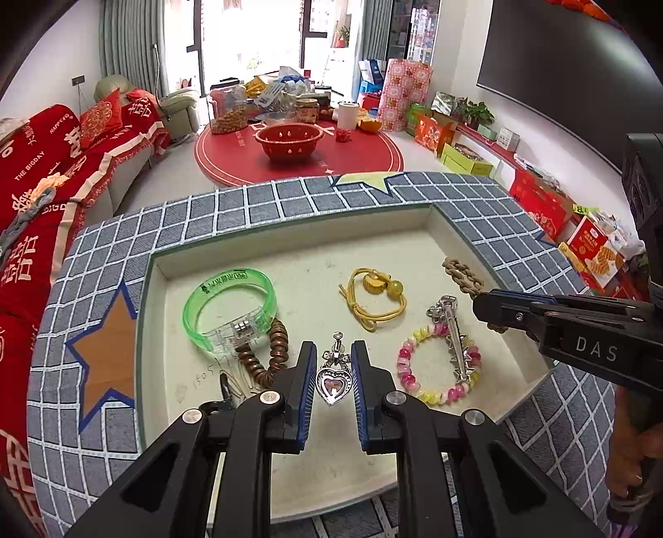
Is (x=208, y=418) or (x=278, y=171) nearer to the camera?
(x=208, y=418)

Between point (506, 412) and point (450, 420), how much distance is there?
9.8cm

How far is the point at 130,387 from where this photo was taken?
142 mm

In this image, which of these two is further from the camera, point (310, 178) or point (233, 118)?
point (233, 118)

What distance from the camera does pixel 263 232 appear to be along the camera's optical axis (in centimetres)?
21.4

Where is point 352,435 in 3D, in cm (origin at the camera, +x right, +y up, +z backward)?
(1.2, -9.6, -14.2)

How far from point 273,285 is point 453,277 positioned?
0.14 m

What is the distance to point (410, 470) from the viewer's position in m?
0.05

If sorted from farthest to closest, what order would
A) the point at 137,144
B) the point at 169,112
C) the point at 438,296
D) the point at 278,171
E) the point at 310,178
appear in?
the point at 169,112, the point at 137,144, the point at 278,171, the point at 310,178, the point at 438,296

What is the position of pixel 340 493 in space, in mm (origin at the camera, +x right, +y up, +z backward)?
(4, -127, -117)

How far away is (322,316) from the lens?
7.70 inches

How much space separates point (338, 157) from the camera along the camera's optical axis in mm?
650

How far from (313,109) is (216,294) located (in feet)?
3.01

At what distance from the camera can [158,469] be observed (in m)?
0.04

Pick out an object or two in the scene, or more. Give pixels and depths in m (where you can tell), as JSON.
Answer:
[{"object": "green bangle", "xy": [230, 308]}, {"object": "red round mat", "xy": [352, 155], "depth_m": 0.668}, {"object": "silver heart pendant", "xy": [332, 382], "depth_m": 0.119}, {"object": "brown coil bracelet", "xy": [275, 352]}, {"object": "red colander", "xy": [289, 139]}, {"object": "cream tray", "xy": [298, 244], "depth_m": 0.233}]

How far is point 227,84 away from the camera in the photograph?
2.151 feet

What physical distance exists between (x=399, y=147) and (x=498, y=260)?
1957 millimetres

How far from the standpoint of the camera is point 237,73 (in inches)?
112.64
